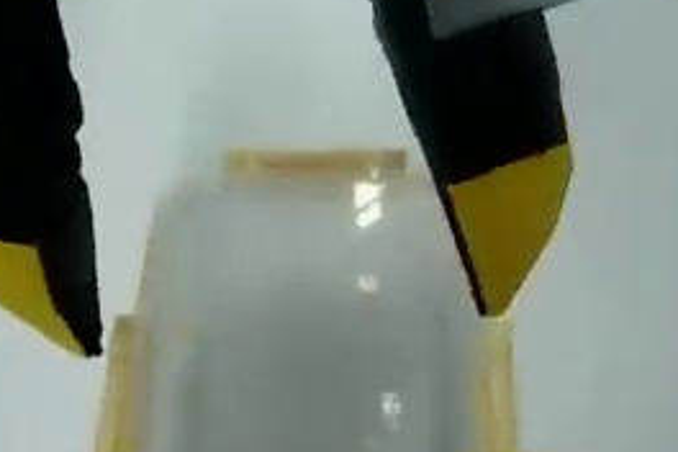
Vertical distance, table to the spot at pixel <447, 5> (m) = 0.172
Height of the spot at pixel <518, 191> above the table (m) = 0.142
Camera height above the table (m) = 0.219
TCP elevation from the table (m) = 0.087
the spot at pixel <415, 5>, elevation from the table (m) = 0.172
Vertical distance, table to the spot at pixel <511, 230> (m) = 0.134
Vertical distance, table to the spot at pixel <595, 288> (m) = 0.000
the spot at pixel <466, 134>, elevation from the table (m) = 0.153
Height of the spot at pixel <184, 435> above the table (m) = 0.000
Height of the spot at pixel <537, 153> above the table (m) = 0.149
